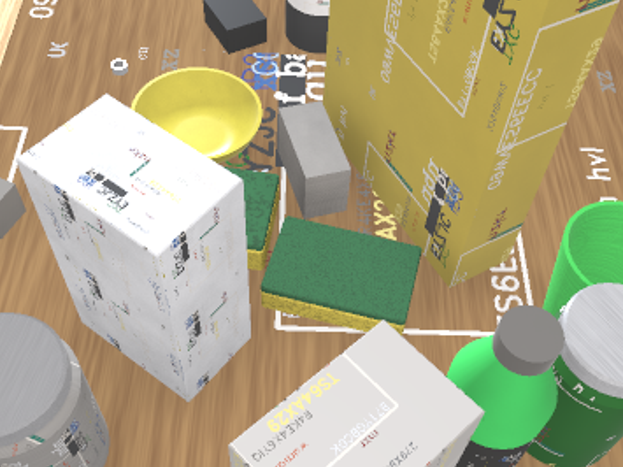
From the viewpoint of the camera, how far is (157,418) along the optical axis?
19.24 inches

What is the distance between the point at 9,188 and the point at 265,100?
222mm

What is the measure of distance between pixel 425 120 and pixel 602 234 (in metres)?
0.143

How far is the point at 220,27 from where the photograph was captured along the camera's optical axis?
695mm

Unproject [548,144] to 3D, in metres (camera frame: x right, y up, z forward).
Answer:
(0.145, 0.054, 0.472)

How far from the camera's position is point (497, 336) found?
13.47 inches

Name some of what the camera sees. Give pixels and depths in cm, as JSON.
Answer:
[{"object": "box", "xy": [471, 39], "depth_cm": 42.9}, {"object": "jar", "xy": [14, 411], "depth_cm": 37.2}]

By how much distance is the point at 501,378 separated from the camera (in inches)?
13.83

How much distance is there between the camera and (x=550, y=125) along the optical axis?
1.493 ft

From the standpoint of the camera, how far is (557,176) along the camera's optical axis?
631 millimetres

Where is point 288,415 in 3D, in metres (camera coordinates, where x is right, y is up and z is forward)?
(-0.009, -0.075, 0.315)

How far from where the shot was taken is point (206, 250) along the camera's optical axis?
1.330 ft

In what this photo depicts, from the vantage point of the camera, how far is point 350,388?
0.324m

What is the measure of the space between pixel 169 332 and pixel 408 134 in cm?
21.5
